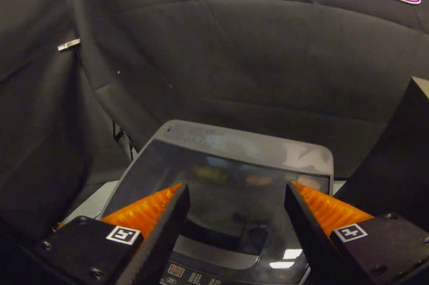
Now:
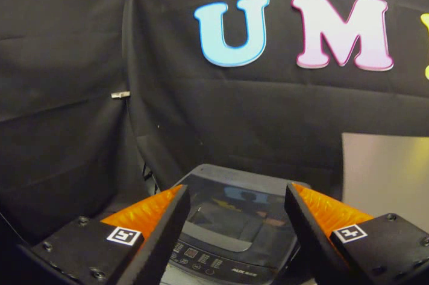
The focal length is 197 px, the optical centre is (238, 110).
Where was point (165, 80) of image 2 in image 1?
[118, 16]
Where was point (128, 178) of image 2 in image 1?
[98, 140]
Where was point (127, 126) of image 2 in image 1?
[83, 79]
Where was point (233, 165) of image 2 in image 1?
[214, 113]
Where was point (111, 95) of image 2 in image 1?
[58, 48]
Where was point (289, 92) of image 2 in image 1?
[287, 13]
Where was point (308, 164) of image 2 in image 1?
[311, 110]
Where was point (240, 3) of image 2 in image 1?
out of view
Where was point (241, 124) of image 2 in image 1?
[221, 59]
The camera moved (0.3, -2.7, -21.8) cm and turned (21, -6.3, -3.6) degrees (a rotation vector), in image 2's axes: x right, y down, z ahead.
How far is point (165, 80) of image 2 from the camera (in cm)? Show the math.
In image 1: (118, 16)
Lens distortion: too large to triangulate
Depth ≈ 93.9 cm
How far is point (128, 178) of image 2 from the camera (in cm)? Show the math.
In image 1: (98, 140)
Lens distortion: too large to triangulate
Depth ≈ 110.2 cm
